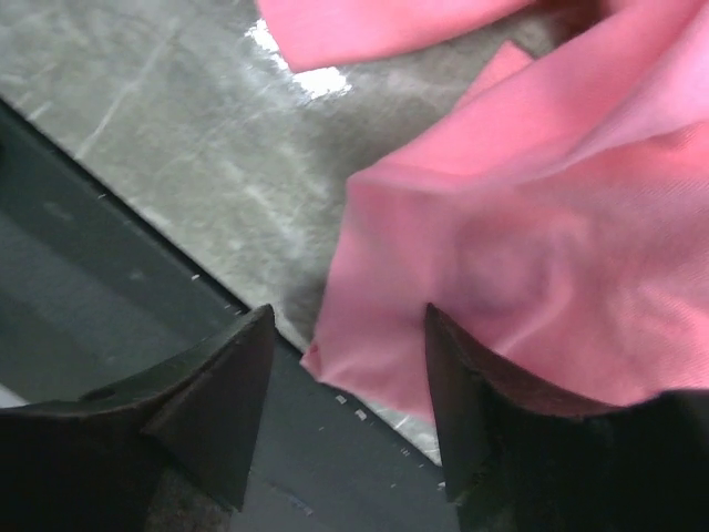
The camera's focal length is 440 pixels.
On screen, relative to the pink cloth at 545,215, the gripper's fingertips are lower.
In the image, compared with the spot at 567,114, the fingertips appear lower.
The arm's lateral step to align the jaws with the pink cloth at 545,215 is 4.9 centimeters to the right.
